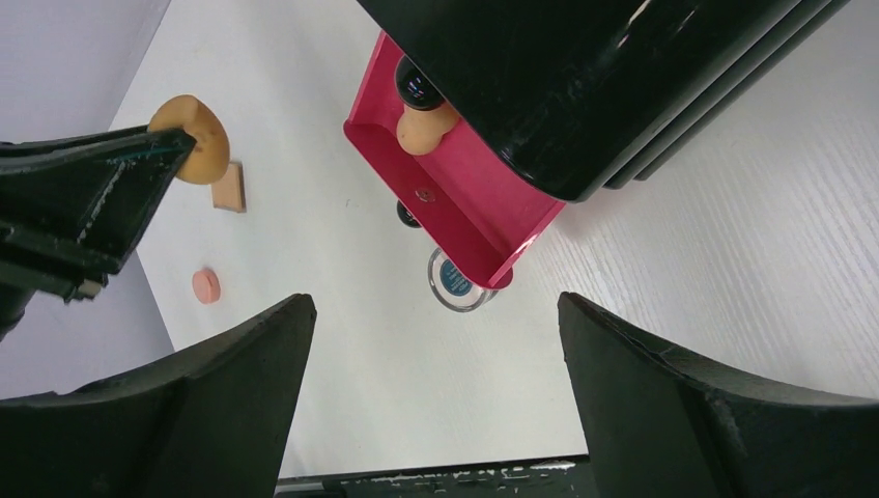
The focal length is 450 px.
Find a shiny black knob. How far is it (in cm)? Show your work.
Location: (419, 95)
Endpoints: (396, 68), (431, 108)
Size in pixels = sqrt((431 - 396)**2 + (108 - 68)**2) = 53 px
Real size ~ 2.6 cm
Distance = focal length * real size / size in pixels = 450 * 2.6 / 53 = 22.1 cm
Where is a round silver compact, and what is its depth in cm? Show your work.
Location: (462, 296)
Endpoints: (428, 266), (480, 306)
Size in pixels = sqrt((480 - 428)**2 + (306 - 266)**2) = 66 px
Real size ~ 6.0 cm
Distance = focal length * real size / size in pixels = 450 * 6.0 / 66 = 40.9 cm
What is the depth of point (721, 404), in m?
0.066
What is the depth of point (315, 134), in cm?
50.0
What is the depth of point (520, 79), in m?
0.156
